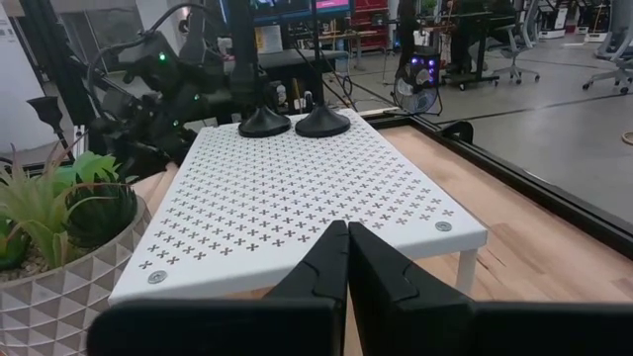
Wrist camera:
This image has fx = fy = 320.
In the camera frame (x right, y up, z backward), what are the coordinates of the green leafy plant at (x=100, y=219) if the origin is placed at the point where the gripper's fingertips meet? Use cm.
-17.4, -1.1, -13.0
